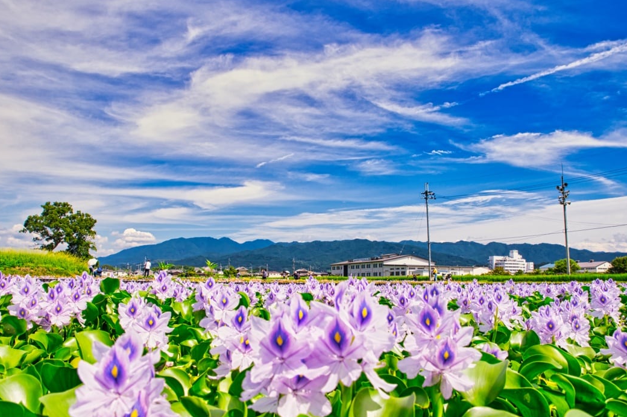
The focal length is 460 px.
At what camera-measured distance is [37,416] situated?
4.71 feet

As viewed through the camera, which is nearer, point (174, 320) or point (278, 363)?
point (278, 363)

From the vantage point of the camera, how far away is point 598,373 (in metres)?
2.66

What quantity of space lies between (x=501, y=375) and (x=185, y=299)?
14.2ft

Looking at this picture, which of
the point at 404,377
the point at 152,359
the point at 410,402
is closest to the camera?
the point at 152,359

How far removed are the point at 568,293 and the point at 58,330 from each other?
304 inches

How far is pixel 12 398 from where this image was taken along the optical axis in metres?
1.60

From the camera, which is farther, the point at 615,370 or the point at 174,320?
the point at 174,320

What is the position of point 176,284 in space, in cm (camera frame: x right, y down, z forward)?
(-192, 106, 637)

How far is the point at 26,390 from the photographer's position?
1641mm

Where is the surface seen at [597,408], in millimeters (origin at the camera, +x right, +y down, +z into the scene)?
(1170, 825, 1887)

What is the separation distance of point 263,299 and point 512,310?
3.45 metres

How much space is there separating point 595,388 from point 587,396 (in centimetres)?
9

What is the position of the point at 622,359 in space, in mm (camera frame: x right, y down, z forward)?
(1918, 941, 2857)

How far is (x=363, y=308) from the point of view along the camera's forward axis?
1377mm

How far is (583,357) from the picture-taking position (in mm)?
2965

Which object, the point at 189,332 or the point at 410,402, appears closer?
the point at 410,402

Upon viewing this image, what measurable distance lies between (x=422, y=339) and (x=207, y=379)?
3.62 feet

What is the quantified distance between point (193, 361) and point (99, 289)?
328 cm

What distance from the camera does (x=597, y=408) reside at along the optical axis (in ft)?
6.20

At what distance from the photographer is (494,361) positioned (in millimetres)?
2110

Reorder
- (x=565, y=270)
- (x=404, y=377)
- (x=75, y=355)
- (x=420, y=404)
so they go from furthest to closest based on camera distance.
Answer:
1. (x=565, y=270)
2. (x=75, y=355)
3. (x=404, y=377)
4. (x=420, y=404)

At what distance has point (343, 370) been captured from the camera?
1.27 m
